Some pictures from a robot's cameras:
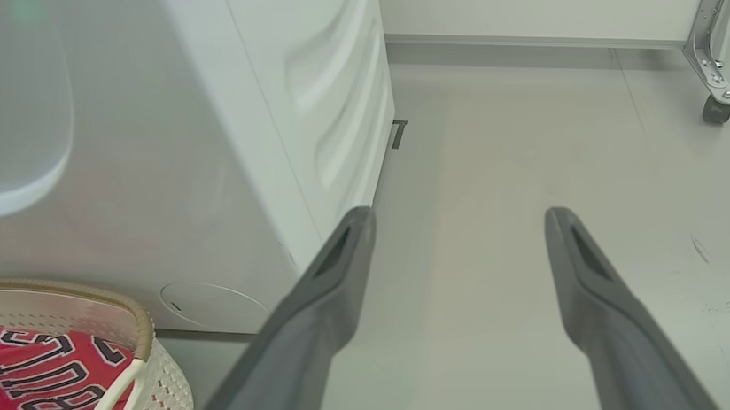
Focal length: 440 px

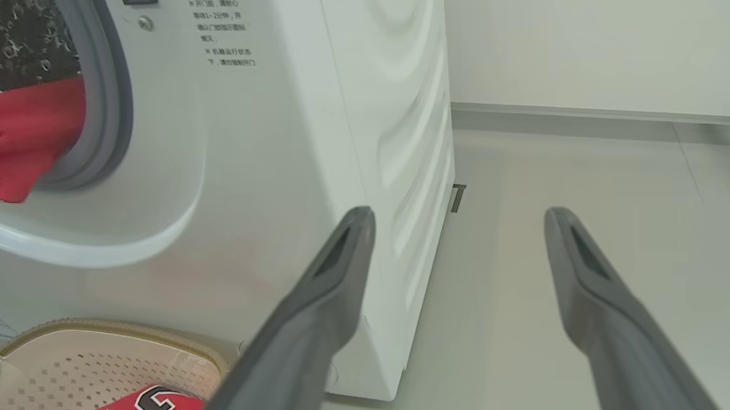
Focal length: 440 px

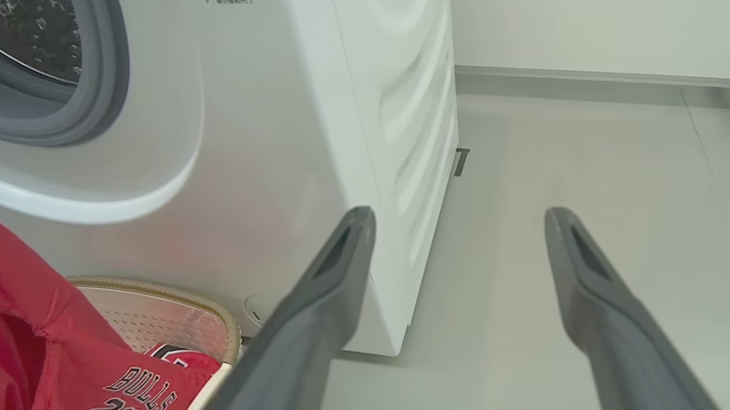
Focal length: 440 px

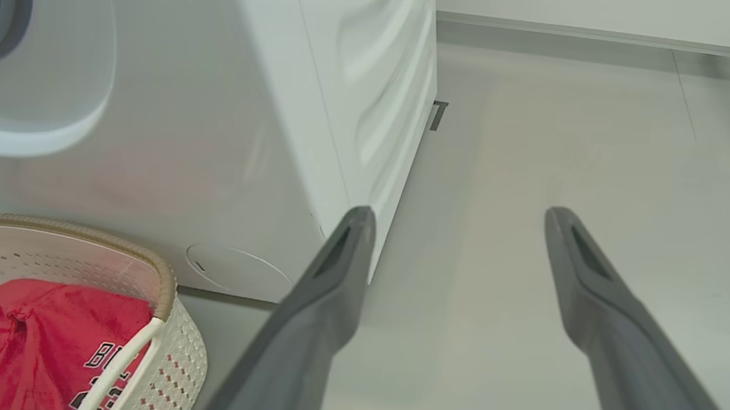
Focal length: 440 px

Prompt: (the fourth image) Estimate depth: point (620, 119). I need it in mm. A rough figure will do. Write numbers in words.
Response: Seven hundred nineteen millimetres.

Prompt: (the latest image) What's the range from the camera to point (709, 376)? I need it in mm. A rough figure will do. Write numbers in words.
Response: Four hundred twelve millimetres.

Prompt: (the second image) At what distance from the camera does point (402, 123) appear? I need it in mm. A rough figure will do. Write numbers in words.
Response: Four hundred ninety-four millimetres.

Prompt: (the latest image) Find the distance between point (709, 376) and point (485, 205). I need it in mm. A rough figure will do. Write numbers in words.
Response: Three hundred fifty-one millimetres.

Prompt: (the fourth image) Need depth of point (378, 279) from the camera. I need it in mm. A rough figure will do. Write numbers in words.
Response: Five hundred sixty-six millimetres.

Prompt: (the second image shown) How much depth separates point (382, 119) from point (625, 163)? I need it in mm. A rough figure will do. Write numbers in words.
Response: Three hundred ninety-nine millimetres.

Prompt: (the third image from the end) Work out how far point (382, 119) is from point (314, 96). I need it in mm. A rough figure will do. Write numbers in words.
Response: One hundred forty millimetres.

